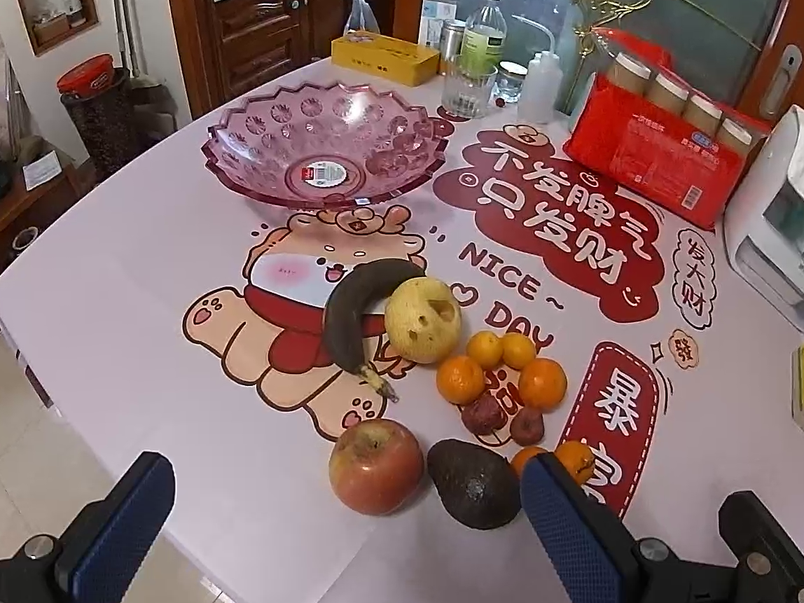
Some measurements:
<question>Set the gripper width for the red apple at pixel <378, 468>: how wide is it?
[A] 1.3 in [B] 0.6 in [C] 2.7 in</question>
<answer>[C]</answer>
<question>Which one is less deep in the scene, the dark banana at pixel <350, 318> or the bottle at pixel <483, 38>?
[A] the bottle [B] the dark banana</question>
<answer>[B]</answer>
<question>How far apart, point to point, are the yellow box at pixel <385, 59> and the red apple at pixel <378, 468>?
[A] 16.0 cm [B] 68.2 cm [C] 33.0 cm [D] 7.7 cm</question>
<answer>[B]</answer>
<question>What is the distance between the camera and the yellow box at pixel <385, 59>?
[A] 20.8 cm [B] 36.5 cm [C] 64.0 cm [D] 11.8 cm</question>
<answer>[C]</answer>
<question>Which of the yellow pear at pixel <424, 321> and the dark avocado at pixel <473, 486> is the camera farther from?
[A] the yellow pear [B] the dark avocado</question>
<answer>[A]</answer>
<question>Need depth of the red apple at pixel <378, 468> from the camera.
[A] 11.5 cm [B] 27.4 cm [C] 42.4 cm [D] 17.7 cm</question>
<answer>[B]</answer>
